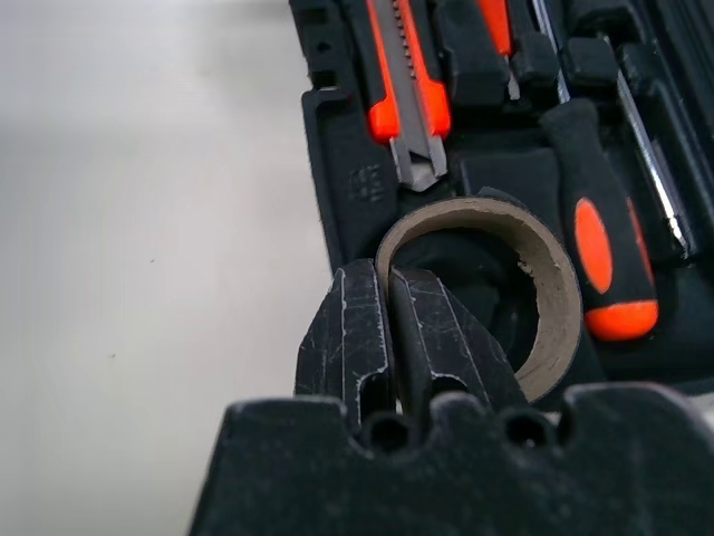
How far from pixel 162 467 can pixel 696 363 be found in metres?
0.17

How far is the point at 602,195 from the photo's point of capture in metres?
0.15

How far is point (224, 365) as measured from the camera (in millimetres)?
137

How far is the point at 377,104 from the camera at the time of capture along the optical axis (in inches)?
5.99

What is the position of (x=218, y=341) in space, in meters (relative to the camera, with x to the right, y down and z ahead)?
(-0.043, 0.024, 0.139)

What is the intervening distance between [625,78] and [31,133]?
0.725 ft

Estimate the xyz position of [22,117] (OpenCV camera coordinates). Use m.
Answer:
(-0.119, -0.054, 0.156)

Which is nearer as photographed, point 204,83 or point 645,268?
point 645,268

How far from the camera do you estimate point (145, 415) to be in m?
0.13

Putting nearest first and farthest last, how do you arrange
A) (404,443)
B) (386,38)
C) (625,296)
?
(404,443), (625,296), (386,38)

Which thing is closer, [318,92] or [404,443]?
[404,443]

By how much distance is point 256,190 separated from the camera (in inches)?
6.16

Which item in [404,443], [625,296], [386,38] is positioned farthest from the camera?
[386,38]

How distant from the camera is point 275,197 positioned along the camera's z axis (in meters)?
0.16

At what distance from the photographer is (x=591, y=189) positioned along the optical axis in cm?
14.9

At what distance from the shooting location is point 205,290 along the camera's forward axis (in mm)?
144

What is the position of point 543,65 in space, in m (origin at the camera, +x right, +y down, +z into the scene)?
(0.071, -0.076, 0.164)

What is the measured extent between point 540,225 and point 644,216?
5.1cm

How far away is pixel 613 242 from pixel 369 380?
11.3 centimetres

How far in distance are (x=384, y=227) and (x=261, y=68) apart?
0.287ft

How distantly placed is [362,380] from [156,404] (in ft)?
0.30

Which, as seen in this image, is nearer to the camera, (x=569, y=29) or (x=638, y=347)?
(x=638, y=347)

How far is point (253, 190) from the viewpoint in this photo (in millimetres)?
156
